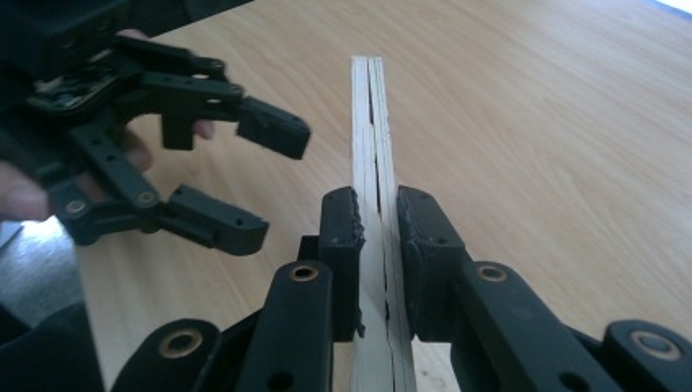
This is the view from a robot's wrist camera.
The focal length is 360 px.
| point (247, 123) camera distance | 19.1 cm |
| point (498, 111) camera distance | 30.5 cm |
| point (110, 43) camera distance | 17.2 cm |
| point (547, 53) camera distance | 34.8 cm |
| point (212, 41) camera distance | 38.9 cm |
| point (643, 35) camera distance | 35.5 cm |
